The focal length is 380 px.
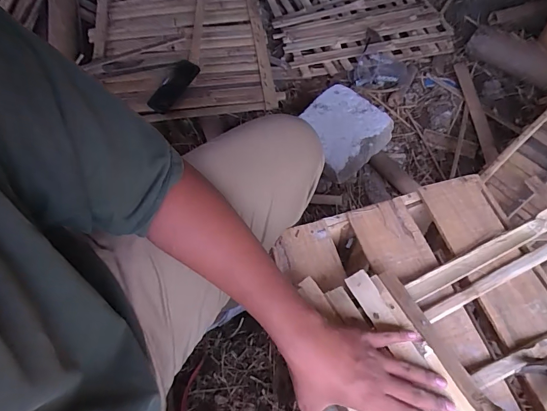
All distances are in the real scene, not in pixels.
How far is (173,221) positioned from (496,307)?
1.375ft

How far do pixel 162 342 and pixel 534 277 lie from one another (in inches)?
19.56

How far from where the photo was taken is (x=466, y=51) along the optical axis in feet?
3.754

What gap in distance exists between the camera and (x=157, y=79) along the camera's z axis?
1.029 metres

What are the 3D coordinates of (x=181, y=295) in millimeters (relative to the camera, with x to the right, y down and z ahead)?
(-115, 112, 473)

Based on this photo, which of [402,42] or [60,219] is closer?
[60,219]

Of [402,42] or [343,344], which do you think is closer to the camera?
[343,344]

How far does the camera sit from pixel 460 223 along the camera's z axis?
555 millimetres

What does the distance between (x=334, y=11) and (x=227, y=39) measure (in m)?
0.371

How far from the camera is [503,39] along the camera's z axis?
1100 millimetres

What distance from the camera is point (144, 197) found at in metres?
0.386

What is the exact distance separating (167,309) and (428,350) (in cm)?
31.5

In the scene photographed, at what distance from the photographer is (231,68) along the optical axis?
1034 millimetres

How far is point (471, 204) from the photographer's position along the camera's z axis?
572 millimetres

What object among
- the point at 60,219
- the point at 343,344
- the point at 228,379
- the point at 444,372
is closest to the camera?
the point at 60,219

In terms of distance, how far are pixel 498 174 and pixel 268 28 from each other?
0.791 metres

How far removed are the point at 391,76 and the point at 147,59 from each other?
0.687 m

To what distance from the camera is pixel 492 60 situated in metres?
1.118

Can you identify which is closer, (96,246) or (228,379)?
(96,246)

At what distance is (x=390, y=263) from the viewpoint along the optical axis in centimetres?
52.6

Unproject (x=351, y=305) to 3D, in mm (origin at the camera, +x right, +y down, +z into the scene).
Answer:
(98, 126, 475)

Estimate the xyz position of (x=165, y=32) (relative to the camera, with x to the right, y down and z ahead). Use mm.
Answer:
(-302, -483, 1067)

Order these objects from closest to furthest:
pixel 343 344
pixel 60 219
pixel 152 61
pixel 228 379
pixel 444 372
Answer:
pixel 60 219 < pixel 343 344 < pixel 444 372 < pixel 228 379 < pixel 152 61
